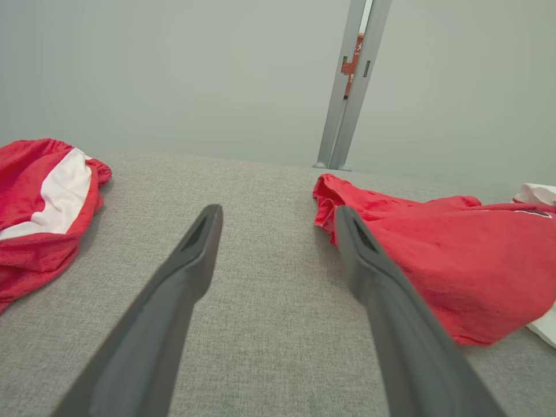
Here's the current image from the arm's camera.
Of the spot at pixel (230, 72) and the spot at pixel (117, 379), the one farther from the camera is the spot at pixel (230, 72).
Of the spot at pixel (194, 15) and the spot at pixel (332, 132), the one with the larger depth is the spot at pixel (332, 132).
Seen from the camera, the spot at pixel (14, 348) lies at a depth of 17 centimeters.
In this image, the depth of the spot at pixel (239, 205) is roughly 31 centimeters.
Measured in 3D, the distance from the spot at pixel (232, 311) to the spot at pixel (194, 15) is 61 centimeters.
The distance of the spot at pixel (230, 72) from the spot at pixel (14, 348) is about 61 centimeters.
